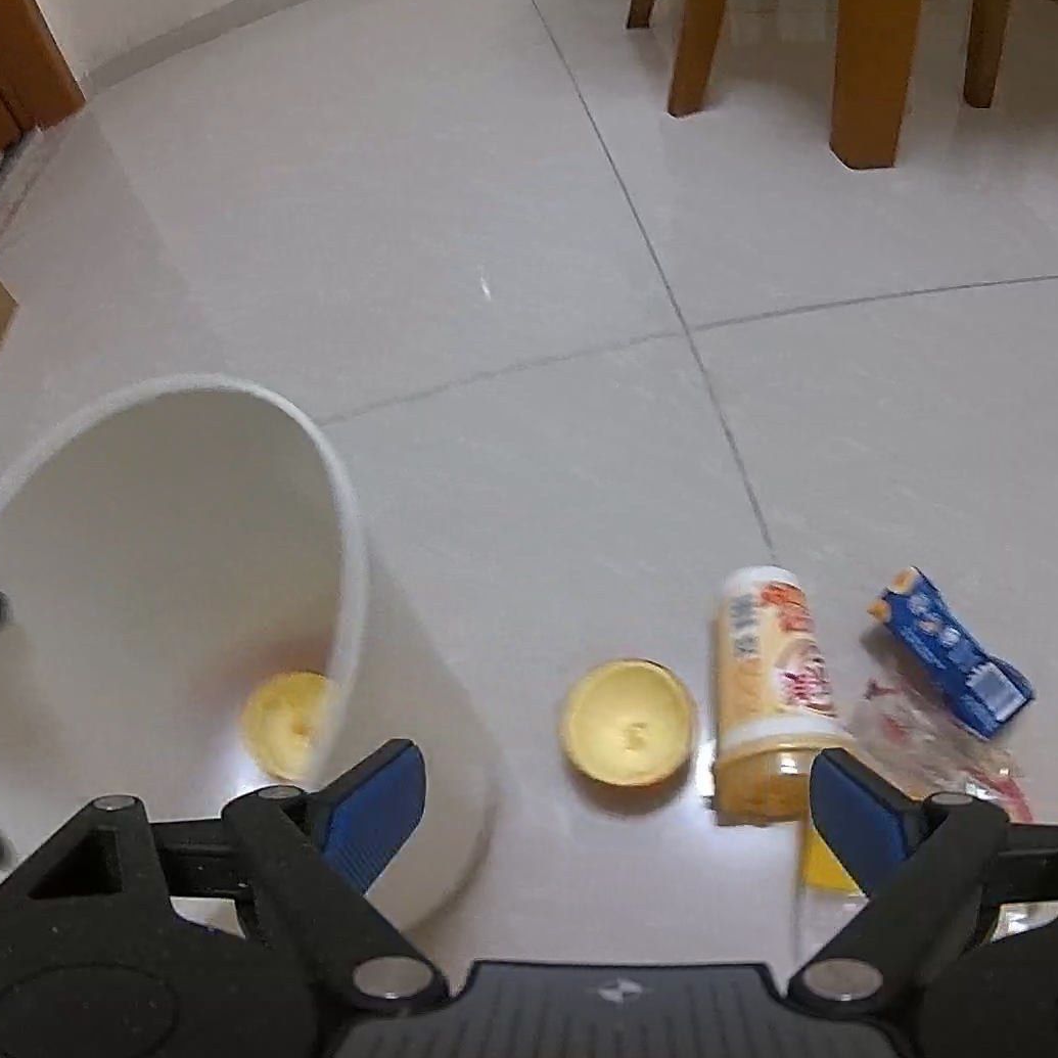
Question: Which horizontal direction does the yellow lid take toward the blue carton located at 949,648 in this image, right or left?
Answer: Right

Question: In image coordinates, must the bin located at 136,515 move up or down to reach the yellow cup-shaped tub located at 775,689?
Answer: Down

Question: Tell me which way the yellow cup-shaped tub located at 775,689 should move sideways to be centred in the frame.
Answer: Left

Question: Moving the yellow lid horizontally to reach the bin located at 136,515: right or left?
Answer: Left

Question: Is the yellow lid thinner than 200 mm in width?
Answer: Yes

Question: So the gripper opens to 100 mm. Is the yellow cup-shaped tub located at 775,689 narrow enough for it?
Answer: Yes

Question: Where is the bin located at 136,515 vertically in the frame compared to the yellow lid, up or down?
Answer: Up

